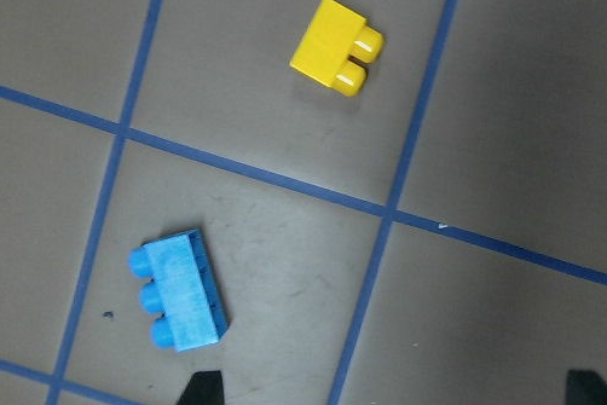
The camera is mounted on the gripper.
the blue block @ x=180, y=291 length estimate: 9.3 centimetres
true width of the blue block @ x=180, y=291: 6.1 centimetres
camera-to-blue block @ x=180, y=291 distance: 46.1 centimetres
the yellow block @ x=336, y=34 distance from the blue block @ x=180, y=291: 24.5 centimetres
